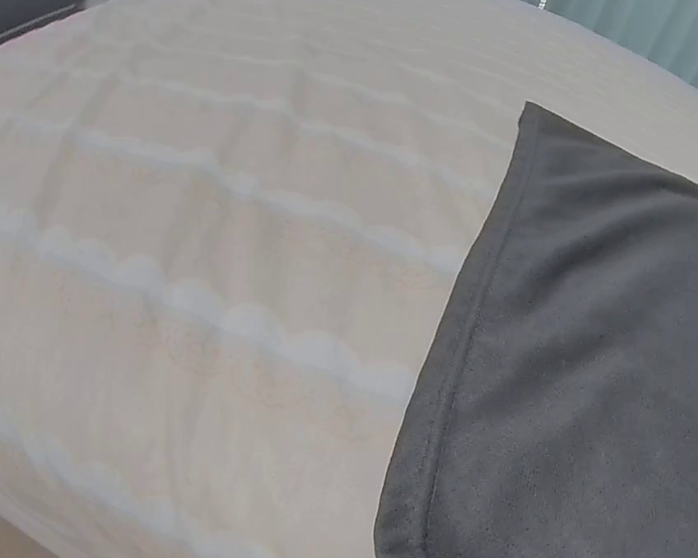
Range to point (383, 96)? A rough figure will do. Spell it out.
thirty-four centimetres
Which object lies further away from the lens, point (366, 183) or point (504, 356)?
point (366, 183)
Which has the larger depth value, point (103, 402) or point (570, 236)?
point (570, 236)
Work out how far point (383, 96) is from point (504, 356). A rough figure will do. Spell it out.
twenty-five centimetres
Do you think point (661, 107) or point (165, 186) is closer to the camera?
point (165, 186)
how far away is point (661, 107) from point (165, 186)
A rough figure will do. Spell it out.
seventy-one centimetres
